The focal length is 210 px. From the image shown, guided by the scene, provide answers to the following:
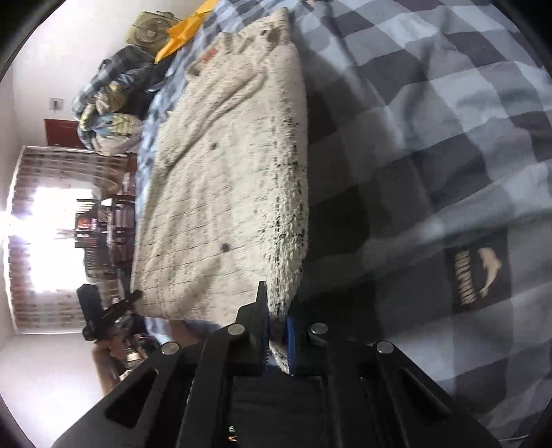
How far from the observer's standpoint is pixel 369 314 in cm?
12.9

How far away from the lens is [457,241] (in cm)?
8.9

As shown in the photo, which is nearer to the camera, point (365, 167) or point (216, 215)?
point (365, 167)

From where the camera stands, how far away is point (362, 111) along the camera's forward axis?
0.443 ft

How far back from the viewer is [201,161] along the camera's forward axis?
0.254 m

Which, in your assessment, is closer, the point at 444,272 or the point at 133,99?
the point at 444,272

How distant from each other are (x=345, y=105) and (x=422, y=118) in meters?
0.068

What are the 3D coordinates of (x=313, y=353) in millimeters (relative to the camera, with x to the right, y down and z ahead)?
(14, 43, 69)

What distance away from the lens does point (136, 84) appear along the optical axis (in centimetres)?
114.7

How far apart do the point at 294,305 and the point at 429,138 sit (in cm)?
12.8

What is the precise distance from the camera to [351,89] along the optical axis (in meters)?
0.141

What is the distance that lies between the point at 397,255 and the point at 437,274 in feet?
0.099

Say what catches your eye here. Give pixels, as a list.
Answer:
- bright window [40,221]

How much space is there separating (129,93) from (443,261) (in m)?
2.069

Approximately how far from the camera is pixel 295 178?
4.14 inches

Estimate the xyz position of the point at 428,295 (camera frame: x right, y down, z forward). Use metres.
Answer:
(0.093, 0.037, 0.102)

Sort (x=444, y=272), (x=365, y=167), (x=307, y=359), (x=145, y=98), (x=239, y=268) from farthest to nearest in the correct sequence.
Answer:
(x=145, y=98)
(x=239, y=268)
(x=365, y=167)
(x=444, y=272)
(x=307, y=359)

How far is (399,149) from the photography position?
11.5cm
